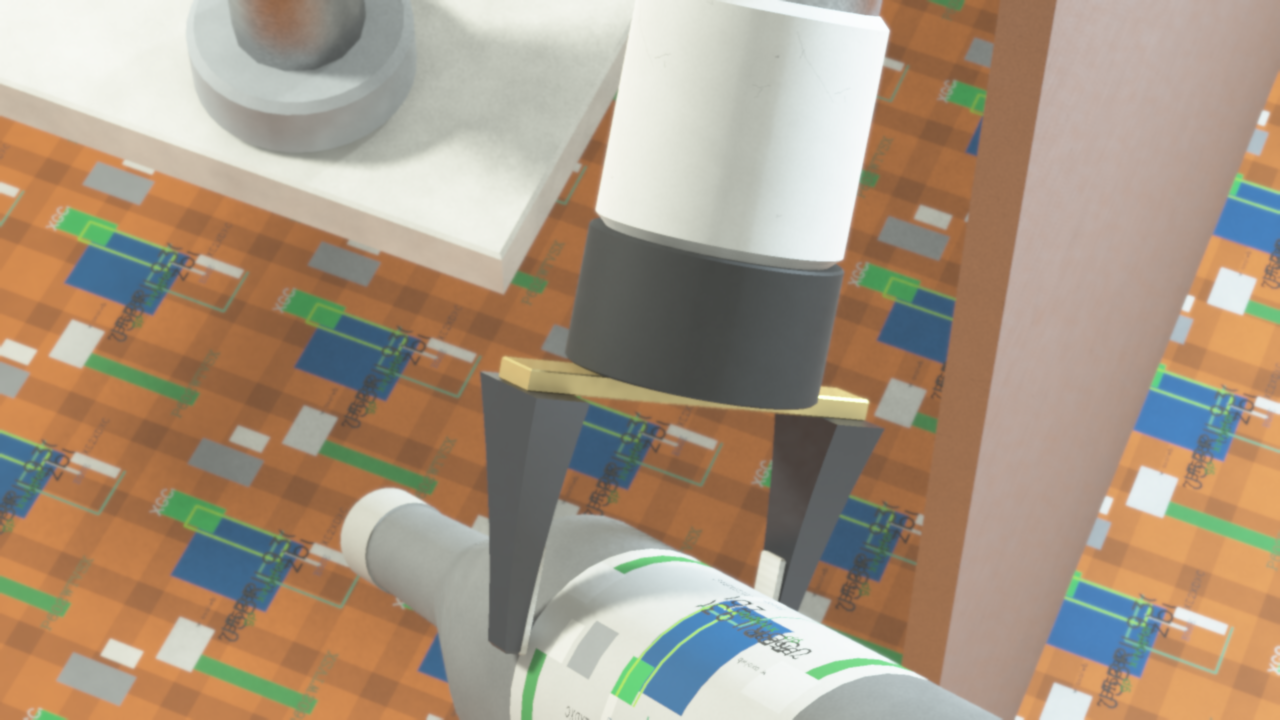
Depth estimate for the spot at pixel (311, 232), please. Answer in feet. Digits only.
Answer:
7.4
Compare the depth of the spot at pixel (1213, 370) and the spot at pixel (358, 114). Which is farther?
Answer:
spot at pixel (1213, 370)
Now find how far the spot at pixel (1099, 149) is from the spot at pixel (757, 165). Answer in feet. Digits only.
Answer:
2.0
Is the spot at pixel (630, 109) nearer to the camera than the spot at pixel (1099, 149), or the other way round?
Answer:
spot at pixel (630, 109)
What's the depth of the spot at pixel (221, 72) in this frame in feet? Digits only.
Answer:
4.6
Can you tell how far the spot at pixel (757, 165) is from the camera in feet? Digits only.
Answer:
2.6
